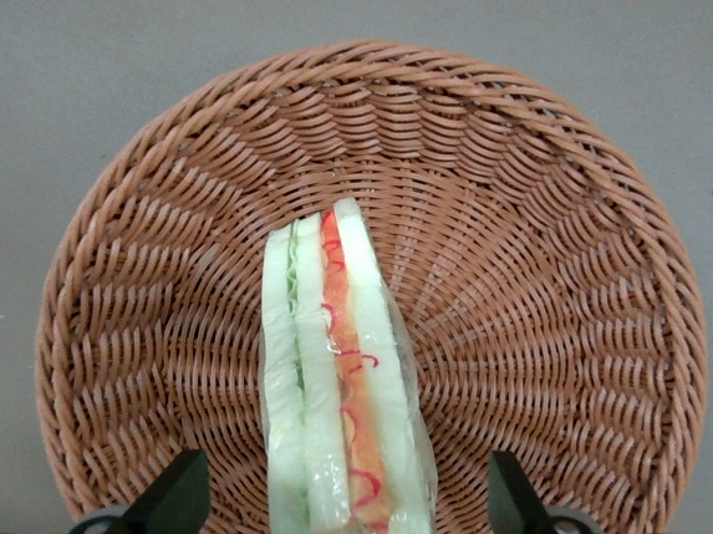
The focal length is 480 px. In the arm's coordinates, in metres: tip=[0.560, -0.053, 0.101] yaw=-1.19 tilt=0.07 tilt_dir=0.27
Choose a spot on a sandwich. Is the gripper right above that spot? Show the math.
Sandwich: pixel (341, 410)
Where the gripper would land: (352, 459)
Offset right in the picture ~ -0.003 m
Offset up in the picture ~ 0.017 m
Picture right, in the arm's axes = (cos(yaw), sin(yaw)) = (cos(-1.19), sin(-1.19)) = (0.372, -0.928)
Picture up, in the arm's axes = (-sin(yaw), cos(yaw)) = (0.928, 0.372)
Move = offset right * picture right + offset up * picture up = -0.003 * (0.372, -0.928) + 0.017 * (0.928, 0.372) = (0.015, 0.009) m
Target = tip + move = (0.560, -0.053) + (0.015, 0.009) = (0.575, -0.044) m
Distance to move = sqrt(0.015**2 + 0.009**2) = 0.017 m
Lined up (within 0.02 m)? 0.017 < 0.02, so yes
